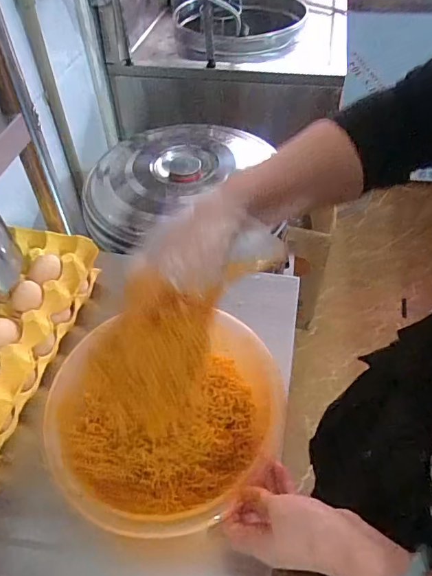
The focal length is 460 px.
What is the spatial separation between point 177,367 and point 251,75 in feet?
3.254

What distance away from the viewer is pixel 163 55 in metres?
1.159

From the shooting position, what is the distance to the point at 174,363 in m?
0.355

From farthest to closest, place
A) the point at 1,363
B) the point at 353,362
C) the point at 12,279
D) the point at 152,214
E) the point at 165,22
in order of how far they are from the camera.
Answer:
the point at 353,362
the point at 165,22
the point at 152,214
the point at 12,279
the point at 1,363

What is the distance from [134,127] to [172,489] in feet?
3.314

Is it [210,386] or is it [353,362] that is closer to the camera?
[210,386]

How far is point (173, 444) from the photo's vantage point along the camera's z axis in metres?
0.481

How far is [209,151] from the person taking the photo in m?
0.911

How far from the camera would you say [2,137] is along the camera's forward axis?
527 millimetres

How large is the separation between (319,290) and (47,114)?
107.4 cm

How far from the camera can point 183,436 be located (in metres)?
0.486

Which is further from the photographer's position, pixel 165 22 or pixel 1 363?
pixel 165 22

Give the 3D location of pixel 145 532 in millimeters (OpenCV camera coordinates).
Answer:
(-62, 209, 420)

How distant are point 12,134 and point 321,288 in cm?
129.4

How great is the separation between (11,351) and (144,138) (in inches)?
24.20

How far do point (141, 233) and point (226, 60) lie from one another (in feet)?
1.967

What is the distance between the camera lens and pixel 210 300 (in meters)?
0.347

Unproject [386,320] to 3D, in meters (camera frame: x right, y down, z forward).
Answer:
(0.544, 0.101, 1.502)

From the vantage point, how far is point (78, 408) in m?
0.516

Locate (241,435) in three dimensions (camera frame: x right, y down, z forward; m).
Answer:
(0.026, 0.155, 0.507)

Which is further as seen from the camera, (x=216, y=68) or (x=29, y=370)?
(x=216, y=68)

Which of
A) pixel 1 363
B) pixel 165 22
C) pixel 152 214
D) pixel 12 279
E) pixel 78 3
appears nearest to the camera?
pixel 1 363

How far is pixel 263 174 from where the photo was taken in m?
0.359
